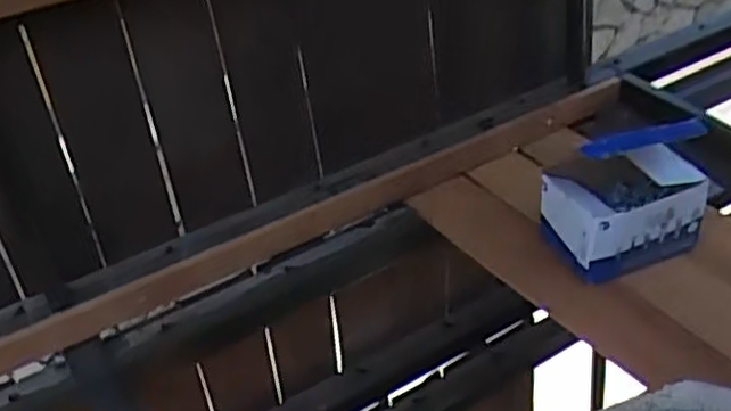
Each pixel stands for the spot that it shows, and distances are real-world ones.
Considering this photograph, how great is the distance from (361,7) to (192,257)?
1.062ft

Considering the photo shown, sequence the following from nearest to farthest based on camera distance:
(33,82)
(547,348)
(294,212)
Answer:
(33,82) < (294,212) < (547,348)

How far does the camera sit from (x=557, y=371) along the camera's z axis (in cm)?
105.6

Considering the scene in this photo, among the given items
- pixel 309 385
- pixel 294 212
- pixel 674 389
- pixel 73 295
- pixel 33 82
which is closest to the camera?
pixel 674 389

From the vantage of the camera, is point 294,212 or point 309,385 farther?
point 309,385

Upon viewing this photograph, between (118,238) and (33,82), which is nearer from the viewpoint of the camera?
(33,82)

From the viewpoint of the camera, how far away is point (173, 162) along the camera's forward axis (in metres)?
0.895

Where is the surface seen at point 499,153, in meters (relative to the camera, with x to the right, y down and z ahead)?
(0.155, -0.060, 0.921)

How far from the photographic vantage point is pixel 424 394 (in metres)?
0.965

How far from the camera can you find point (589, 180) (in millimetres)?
766

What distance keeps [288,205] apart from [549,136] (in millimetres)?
335

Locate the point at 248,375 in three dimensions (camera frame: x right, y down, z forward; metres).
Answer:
(-0.128, 0.186, 0.848)

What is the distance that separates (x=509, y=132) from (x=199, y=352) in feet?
1.407

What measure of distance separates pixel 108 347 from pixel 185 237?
131 mm

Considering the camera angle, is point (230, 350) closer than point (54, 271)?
No

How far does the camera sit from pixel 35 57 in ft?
2.145

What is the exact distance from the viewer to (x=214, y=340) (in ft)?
2.595

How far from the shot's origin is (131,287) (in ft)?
2.353

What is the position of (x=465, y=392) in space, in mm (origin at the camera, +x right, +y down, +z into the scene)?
(127, 239, 998)

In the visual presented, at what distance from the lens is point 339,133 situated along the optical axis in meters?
1.093

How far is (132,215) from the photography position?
74.9 cm

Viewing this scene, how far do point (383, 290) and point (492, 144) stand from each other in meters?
0.212

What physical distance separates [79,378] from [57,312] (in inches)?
2.50
